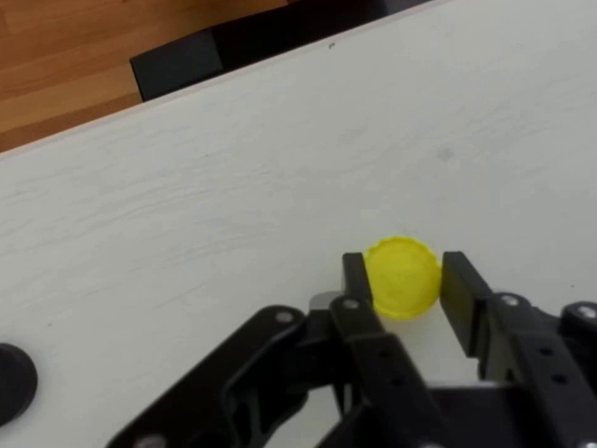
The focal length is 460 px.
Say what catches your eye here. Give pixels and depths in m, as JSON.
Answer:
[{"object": "yellow disc", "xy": [400, 279], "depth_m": 0.175}]

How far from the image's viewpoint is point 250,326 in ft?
0.381

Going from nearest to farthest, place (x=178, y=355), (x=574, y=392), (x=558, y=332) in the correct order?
(x=574, y=392) → (x=558, y=332) → (x=178, y=355)

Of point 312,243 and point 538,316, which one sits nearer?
point 538,316

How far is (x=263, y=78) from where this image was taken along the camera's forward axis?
20.4cm

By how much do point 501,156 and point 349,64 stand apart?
7.9cm

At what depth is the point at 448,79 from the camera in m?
0.202

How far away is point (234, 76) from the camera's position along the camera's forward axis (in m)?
0.204

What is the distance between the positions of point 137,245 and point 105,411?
6.9 centimetres

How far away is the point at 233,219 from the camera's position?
197mm

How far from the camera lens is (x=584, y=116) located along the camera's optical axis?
0.200 meters

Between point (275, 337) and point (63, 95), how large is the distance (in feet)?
3.104

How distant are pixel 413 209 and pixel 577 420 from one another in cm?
13.0

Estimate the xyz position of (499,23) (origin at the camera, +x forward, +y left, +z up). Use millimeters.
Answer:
(205, -92, 92)

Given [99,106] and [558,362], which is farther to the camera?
[99,106]

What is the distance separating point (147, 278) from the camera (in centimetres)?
19.5

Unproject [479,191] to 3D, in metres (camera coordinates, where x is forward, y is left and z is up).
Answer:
(0.197, -0.080, 0.014)

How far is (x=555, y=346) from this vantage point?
9.6cm
